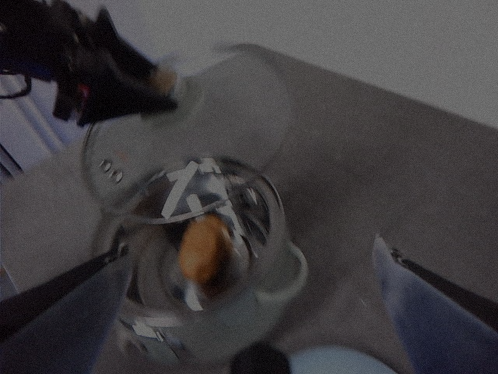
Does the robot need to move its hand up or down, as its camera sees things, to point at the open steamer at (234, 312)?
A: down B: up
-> A: down
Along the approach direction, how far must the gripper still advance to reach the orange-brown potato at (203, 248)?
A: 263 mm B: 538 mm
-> A: 263 mm
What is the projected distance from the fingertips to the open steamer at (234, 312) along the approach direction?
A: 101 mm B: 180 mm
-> B: 180 mm
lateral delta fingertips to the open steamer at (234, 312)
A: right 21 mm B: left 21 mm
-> B: left 21 mm
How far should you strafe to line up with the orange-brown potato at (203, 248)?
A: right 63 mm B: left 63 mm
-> B: left 63 mm
